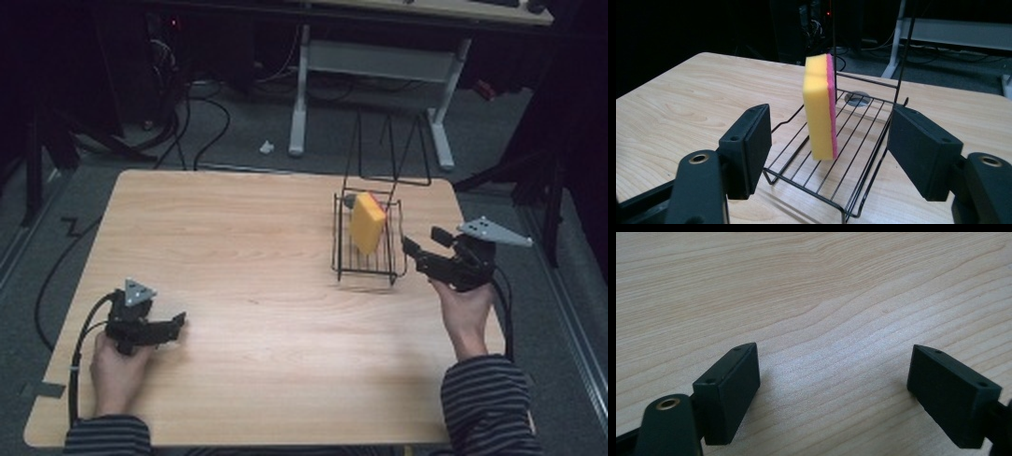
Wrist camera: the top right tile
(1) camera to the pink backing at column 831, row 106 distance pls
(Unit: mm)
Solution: 196
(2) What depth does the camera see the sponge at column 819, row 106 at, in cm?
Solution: 19.6
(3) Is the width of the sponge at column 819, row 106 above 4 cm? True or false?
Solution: false
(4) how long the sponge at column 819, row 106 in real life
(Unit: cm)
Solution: 12.2
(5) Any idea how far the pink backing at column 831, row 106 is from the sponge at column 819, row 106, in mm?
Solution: 12
